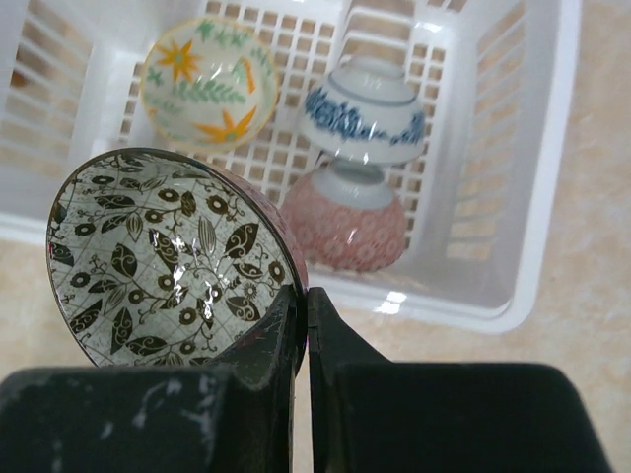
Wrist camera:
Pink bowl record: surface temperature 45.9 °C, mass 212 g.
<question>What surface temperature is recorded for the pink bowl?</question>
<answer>45.9 °C</answer>
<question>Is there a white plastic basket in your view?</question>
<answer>Yes, there is a white plastic basket with bowls in it.</answer>
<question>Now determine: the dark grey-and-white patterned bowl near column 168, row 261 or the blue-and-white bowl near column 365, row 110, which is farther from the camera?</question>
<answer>The blue-and-white bowl.</answer>
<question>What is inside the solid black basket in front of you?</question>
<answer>The basket is white, and it holds bowls.</answer>
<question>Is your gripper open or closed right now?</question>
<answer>Closed, on a bowl's rim.</answer>
